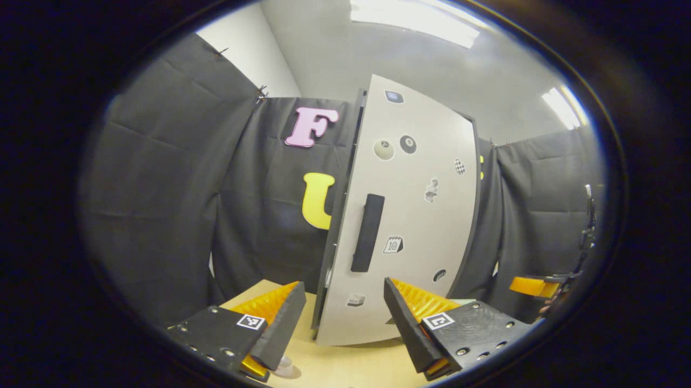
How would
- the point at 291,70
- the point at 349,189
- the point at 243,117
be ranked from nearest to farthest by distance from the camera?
1. the point at 349,189
2. the point at 243,117
3. the point at 291,70

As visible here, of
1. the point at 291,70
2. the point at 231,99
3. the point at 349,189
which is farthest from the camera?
the point at 291,70

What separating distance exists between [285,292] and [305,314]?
0.763 meters

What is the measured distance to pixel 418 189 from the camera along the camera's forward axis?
15.52 inches

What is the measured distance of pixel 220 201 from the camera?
85.6cm

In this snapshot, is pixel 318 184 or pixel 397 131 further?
pixel 318 184

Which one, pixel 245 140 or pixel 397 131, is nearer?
pixel 397 131

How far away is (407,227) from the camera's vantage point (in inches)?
15.23

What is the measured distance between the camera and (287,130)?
983 mm

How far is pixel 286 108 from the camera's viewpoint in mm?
992

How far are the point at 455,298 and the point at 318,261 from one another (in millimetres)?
991

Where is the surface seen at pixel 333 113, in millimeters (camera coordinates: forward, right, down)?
(985, -73, -611)

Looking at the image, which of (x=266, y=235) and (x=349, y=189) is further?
(x=266, y=235)

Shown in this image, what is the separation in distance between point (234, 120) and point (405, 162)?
42.47 inches

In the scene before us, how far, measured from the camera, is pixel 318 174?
93.0 centimetres

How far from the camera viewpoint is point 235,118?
0.843 meters

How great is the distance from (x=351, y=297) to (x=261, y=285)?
73.8 centimetres

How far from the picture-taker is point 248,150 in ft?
3.012

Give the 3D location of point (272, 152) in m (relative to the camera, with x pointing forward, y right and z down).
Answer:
(0.952, -0.440, -0.312)

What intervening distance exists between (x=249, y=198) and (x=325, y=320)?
2.688 ft

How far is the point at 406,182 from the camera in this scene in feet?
1.278

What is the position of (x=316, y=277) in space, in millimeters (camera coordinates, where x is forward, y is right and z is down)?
(846, -154, 504)

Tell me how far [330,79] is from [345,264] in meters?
2.618
